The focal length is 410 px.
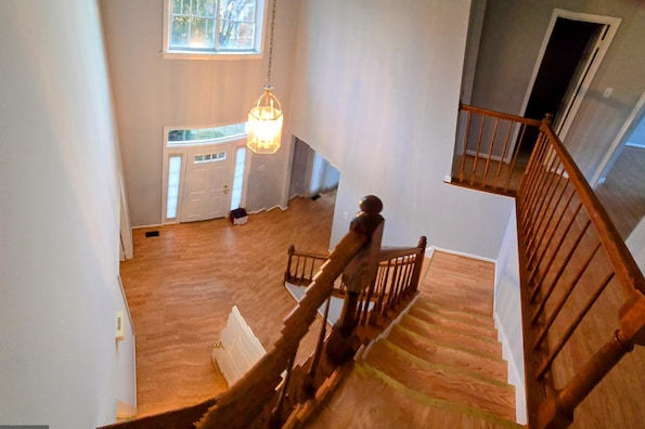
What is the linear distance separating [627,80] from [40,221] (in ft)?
19.9

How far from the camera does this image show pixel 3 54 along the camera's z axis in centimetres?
140

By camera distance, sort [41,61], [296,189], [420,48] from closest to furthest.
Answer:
[41,61] < [420,48] < [296,189]

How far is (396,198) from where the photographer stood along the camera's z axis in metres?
5.85

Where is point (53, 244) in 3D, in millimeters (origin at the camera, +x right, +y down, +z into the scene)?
(-1178, 131, 1798)

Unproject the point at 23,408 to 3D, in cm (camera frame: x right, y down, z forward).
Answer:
(-94, 61, 129)

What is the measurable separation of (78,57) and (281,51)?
4549 millimetres

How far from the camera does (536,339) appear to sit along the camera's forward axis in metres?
2.44

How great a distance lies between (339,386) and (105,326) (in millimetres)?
2069

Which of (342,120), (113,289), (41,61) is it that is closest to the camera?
(41,61)

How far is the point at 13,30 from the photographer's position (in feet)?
4.96

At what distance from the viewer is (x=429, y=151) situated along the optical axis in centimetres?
528

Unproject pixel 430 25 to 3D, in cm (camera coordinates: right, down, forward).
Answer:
(128, -223, 488)

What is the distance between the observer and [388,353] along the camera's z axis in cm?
278

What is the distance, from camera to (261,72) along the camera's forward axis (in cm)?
706

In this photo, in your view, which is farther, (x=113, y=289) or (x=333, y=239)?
(x=333, y=239)

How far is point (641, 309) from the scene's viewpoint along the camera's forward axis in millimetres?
1424

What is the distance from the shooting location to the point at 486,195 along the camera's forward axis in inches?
195

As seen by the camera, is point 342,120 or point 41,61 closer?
point 41,61

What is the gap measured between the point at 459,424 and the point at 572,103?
4.85 metres

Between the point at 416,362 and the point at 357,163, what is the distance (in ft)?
13.1

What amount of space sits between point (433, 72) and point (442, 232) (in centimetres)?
202

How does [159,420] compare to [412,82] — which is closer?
[159,420]
